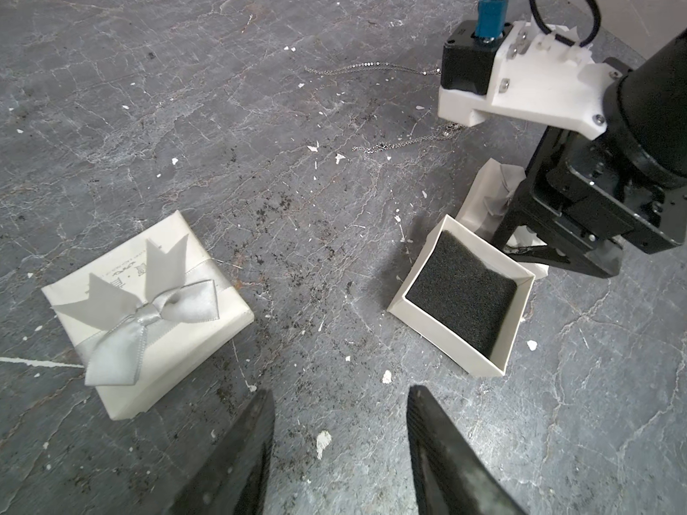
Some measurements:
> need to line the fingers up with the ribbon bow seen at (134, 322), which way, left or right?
Left
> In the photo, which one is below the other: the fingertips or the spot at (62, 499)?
The spot at (62, 499)
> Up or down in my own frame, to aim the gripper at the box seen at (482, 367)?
Down
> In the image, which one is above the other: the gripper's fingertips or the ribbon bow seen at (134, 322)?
The ribbon bow seen at (134, 322)
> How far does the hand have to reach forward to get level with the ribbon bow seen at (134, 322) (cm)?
Roughly 4.8 cm
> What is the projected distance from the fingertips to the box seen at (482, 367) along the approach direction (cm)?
Roughly 7.0 cm
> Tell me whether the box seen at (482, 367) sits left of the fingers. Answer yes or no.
No
